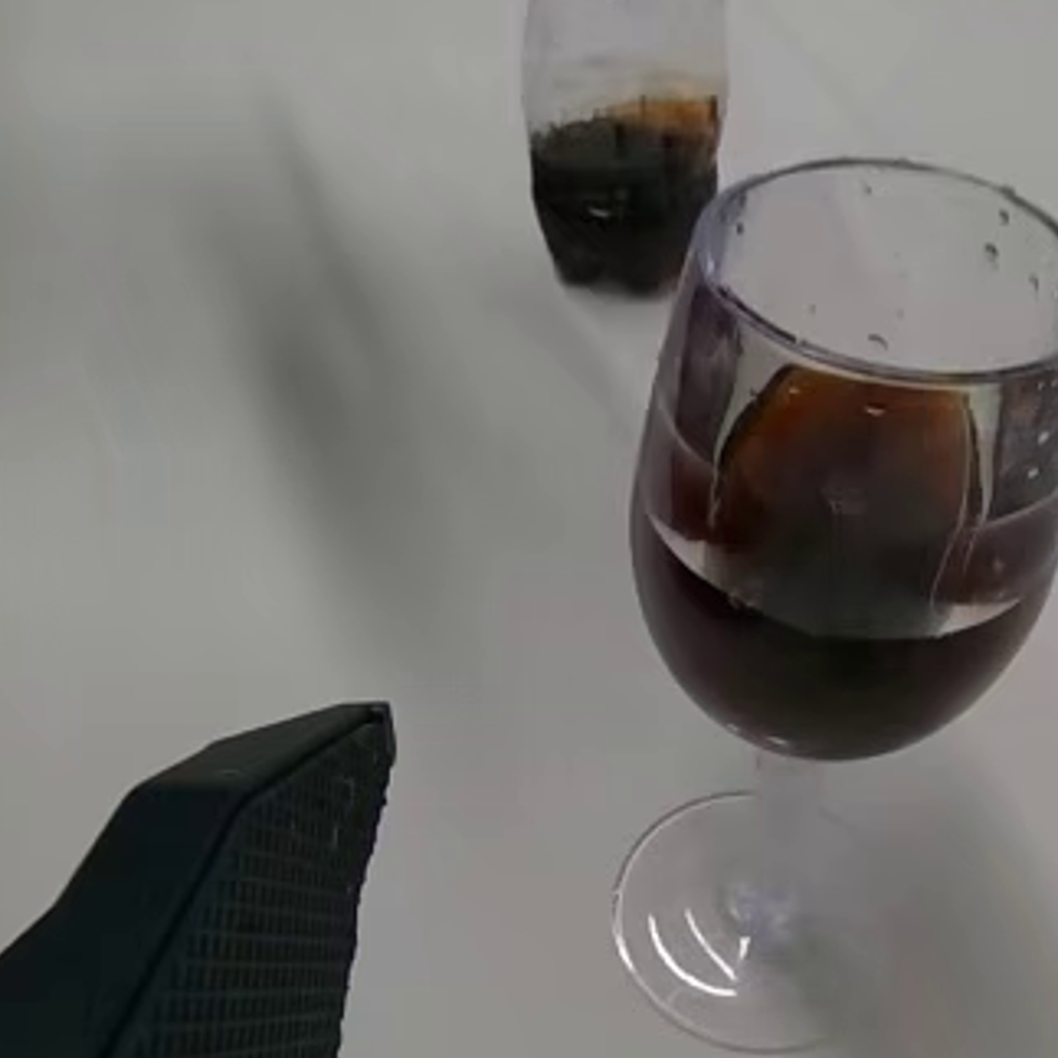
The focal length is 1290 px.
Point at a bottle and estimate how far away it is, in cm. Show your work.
Location: (623, 96)
Endpoints: (522, 63), (725, 63)
Size in pixels = 725 - 522 = 203 px
Real size ≈ 6.5 cm
Distance = focal length * real size / size in pixels = 1290 * 6.5 / 203 = 41.3 cm
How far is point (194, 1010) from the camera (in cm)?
6.7
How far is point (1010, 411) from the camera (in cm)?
16.9
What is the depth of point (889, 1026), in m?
0.286
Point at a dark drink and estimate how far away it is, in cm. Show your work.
Location: (836, 653)
Endpoints: (634, 539), (1043, 598)
Size in pixels = sqrt((1043 - 634)^2 + (598 - 539)^2) = 413 px
Real size ≈ 6.3 cm
Distance = focal length * real size / size in pixels = 1290 * 6.3 / 413 = 19.7 cm
